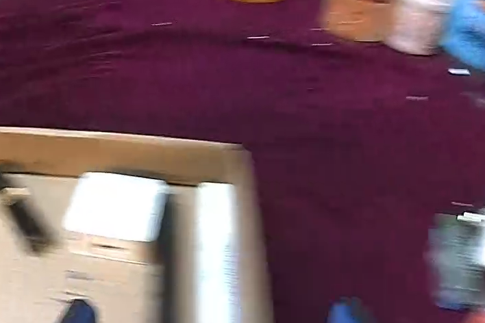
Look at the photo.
[request] If the image were flipped vertically, which would be further left, the black lipstick tube @ (x=18, y=215) or the white tube @ (x=220, y=291)?
[reply] The black lipstick tube.
[request] To set a cup at the far left of the pair in the image, next to which object should it go, the white charger block @ (x=117, y=208) or the black lipstick tube @ (x=18, y=215)?
[reply] The black lipstick tube.
[request] To close the gap between the white charger block @ (x=117, y=208) and the white tube @ (x=220, y=291) by moving only the white tube @ (x=220, y=291), which way should the arm slide it in the image, left or right?
[reply] Left.
